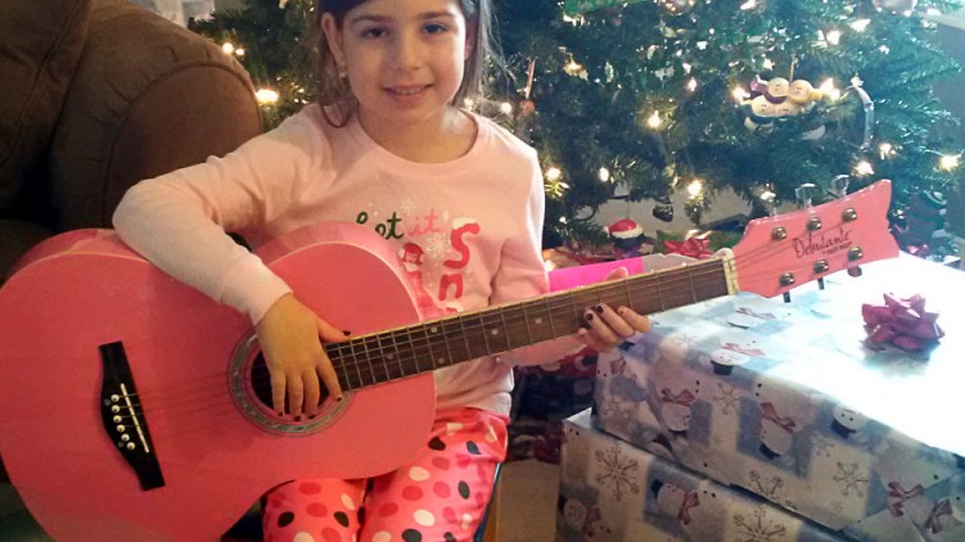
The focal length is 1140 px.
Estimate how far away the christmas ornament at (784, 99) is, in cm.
188.6
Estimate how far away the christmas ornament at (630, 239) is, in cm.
198.8
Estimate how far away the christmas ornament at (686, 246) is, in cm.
178.4
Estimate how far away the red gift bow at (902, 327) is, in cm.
141.2
